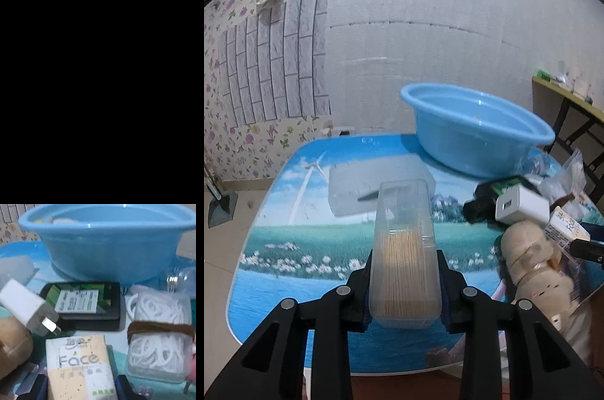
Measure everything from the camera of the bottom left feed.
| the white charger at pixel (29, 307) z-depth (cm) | 13.2 |
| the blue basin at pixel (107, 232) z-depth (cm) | 14.5 |
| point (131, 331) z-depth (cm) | 14.4 |
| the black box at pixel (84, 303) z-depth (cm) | 17.8 |
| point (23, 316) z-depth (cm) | 13.0 |
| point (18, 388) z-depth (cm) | 13.3 |
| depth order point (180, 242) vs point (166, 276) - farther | point (180, 242) |
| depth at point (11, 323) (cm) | 13.5 |
